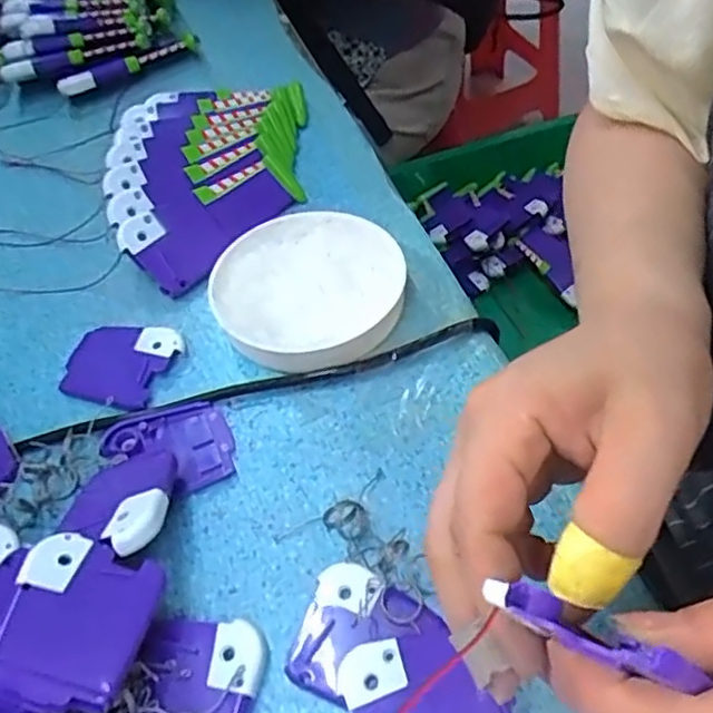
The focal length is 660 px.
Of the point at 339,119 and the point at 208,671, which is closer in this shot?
the point at 208,671

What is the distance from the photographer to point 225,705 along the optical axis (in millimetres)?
256

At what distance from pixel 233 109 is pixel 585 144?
0.25 metres

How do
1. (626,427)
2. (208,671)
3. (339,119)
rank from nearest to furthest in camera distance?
(626,427) → (208,671) → (339,119)

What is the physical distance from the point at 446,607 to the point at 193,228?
0.931 feet

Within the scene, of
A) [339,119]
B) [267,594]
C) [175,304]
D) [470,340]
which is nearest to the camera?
[267,594]

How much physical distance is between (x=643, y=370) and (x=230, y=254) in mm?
248

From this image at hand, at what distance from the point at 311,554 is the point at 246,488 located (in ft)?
0.16

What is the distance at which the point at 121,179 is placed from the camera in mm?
417

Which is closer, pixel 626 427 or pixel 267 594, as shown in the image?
pixel 626 427

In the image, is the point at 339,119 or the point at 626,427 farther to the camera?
the point at 339,119

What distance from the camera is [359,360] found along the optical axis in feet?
1.15

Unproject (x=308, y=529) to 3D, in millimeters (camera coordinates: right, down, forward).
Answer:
(-22, 80, 308)

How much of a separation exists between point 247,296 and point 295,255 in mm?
39

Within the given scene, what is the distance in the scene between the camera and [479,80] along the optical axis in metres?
1.68

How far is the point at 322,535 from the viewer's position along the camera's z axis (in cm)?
30.5

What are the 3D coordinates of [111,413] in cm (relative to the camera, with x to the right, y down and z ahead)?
(-12.9, 3.0, 35.1)

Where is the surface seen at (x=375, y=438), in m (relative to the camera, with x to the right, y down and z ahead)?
(0.010, 0.041, 0.329)

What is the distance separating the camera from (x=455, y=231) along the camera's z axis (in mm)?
745

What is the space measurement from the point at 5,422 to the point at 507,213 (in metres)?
0.57

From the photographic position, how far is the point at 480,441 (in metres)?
0.20

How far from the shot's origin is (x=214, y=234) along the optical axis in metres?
0.41

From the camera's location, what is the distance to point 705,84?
11.17 inches
